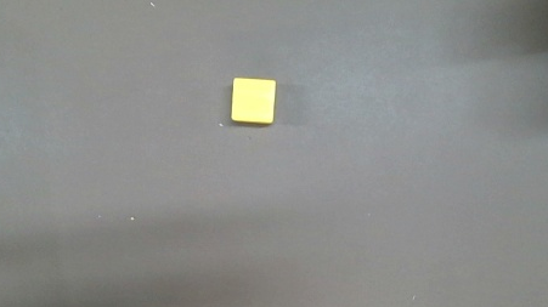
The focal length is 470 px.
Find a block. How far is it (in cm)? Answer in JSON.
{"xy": [254, 101], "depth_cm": 55.8}
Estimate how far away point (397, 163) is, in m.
0.60
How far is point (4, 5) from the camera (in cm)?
59.6
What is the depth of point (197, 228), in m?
0.63
